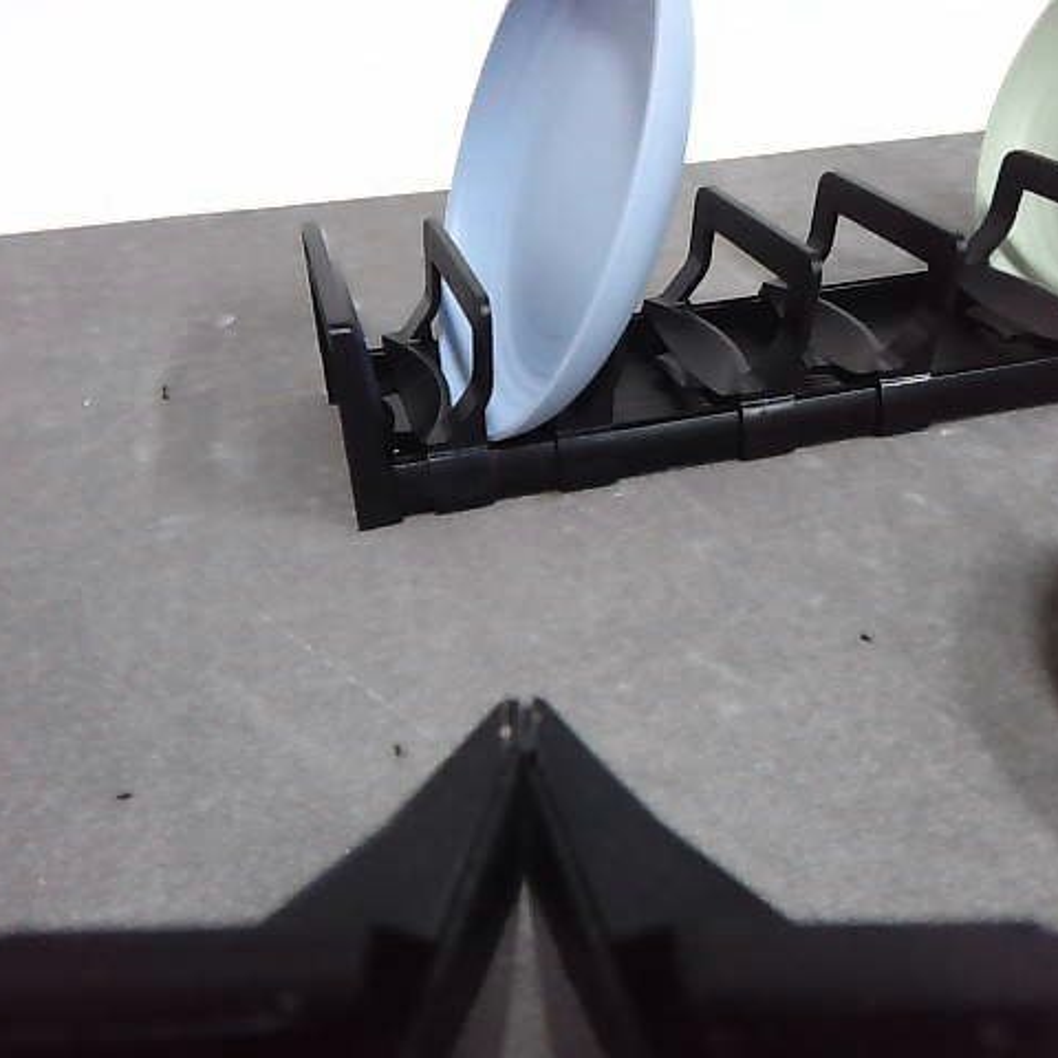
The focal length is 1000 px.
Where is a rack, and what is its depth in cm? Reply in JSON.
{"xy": [781, 369], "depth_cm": 39.8}
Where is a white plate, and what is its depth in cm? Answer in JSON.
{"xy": [565, 181], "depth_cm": 40.2}
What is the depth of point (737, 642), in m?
0.313
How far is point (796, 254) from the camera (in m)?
0.380
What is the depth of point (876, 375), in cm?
41.2
